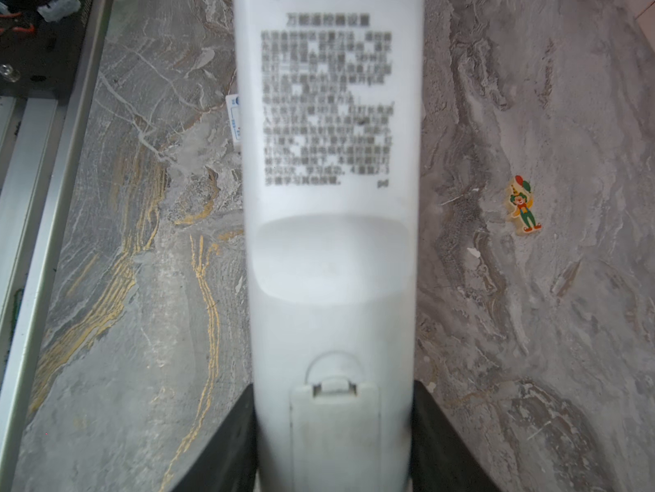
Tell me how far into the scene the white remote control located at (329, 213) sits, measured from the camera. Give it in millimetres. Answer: Estimated at 70 mm.
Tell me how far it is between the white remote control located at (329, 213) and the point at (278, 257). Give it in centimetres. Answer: 1.7 cm or so.
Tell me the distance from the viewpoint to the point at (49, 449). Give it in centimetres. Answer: Its depth is about 16.8 cm.
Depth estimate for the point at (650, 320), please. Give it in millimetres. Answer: I'd say 259 mm.
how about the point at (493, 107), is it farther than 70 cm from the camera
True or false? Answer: false
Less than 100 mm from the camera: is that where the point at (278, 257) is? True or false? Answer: true
